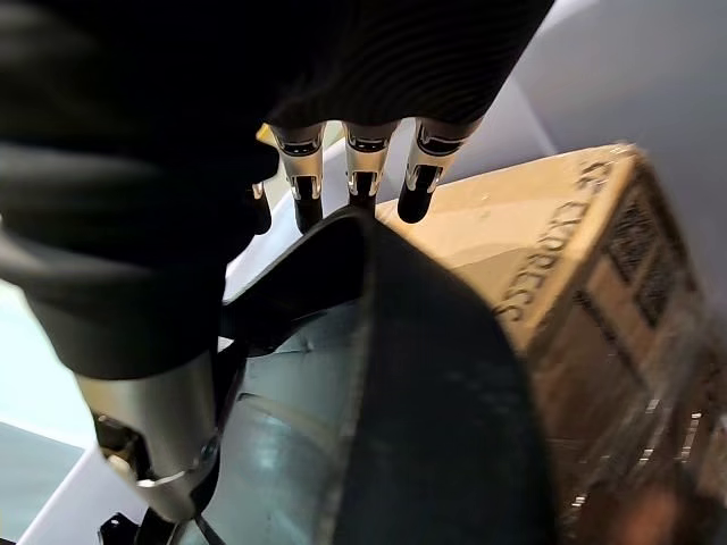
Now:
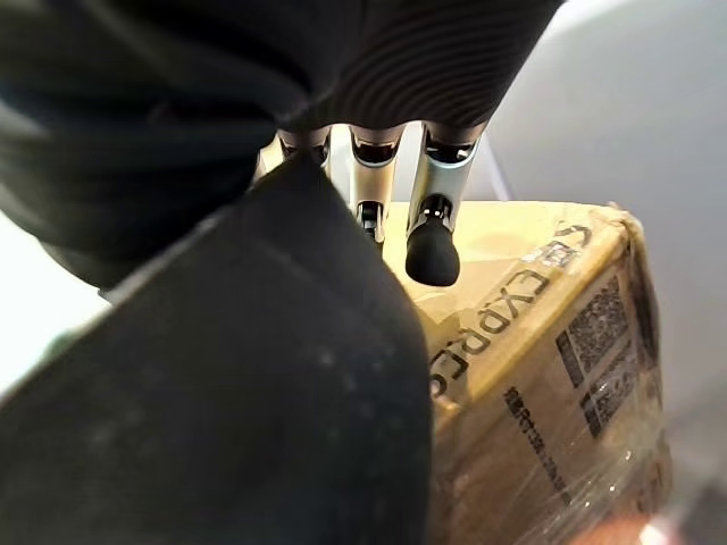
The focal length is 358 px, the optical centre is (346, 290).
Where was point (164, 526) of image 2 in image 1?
on the gripper
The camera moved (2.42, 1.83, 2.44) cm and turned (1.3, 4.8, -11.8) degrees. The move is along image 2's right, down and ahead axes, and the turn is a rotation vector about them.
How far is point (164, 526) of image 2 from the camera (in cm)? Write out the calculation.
Same point in image 1: it moves with the camera, so can't triangulate
Depth by eye: about 4.5 cm
